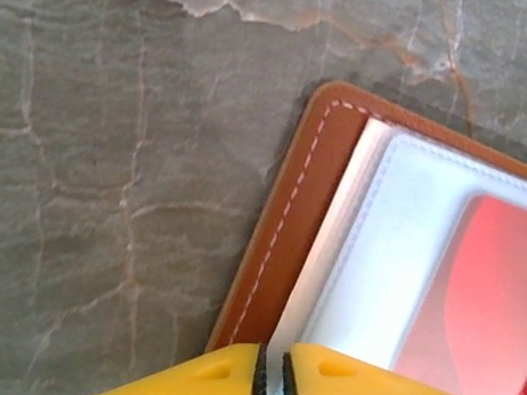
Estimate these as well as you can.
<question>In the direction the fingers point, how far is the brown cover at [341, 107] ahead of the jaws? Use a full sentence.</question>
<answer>The brown cover at [341, 107] lies ahead of the gripper tips, along the gripper axis, by 1.6 centimetres.</answer>
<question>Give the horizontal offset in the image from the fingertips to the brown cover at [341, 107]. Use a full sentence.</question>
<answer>Lining my fingers up with the brown cover at [341, 107] takes a sideways move of 1.1 centimetres right.</answer>
